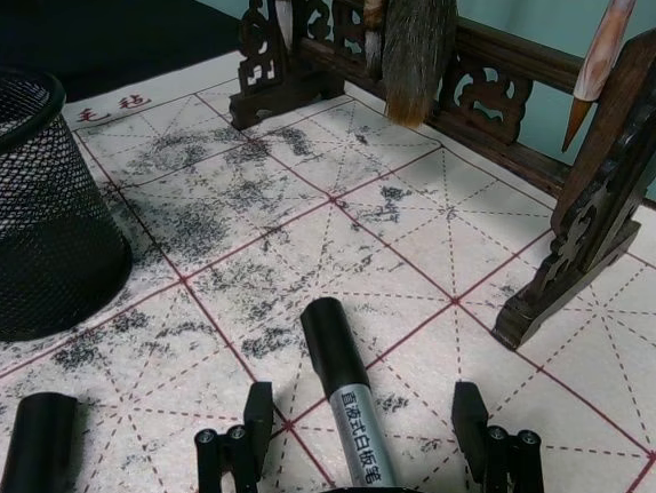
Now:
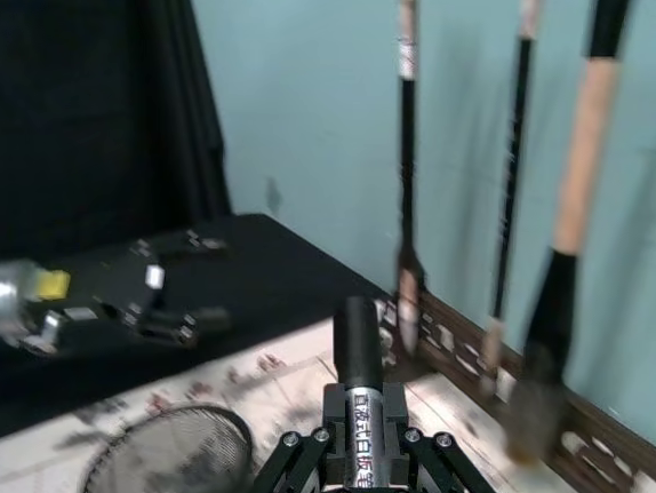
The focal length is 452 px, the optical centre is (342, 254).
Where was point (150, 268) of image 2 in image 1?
out of view
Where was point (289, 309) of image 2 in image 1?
[160, 54]
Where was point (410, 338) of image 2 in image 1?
[285, 23]
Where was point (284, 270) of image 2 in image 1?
[154, 20]
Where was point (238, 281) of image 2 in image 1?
[95, 32]
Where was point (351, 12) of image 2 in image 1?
out of view
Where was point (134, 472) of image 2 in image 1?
out of view
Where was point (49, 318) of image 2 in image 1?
out of view
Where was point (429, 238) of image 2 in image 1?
out of view
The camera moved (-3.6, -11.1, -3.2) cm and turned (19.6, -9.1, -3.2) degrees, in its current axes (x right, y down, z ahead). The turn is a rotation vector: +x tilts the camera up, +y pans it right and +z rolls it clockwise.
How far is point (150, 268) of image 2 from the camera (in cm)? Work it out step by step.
In image 1: out of view, so can't triangulate
Depth ≈ 37.3 cm
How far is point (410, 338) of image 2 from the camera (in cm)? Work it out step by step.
In image 1: (285, 23)
Lens distortion: small
With the camera's turn undone = (285, 23) rotated by (-19.6, 9.1, 3.2) degrees = (367, 195)
Shift in y = 195 - 338 = -143 px
Pixels from centre = 195 - 254 = -59 px
Depth = (focal length · move down - pixels from centre · move ahead) / shift = (452 · (-11.1) - (-59) · (-3.2)) / (-143) = (-5017.2 - 188.8) / (-143) = -5206 / (-143) = 36.4 cm
